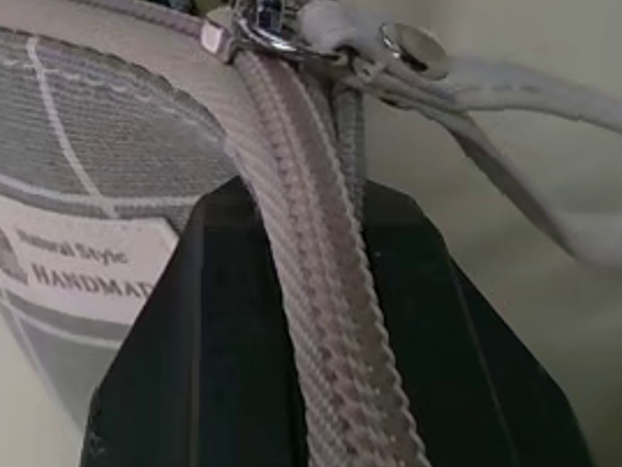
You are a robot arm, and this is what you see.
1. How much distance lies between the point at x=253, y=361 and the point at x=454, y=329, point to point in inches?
I get 0.6 inches.
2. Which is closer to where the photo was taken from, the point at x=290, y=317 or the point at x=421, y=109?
The point at x=290, y=317 sits closer.
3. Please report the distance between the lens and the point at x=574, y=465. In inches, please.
The depth is 2.6 inches.
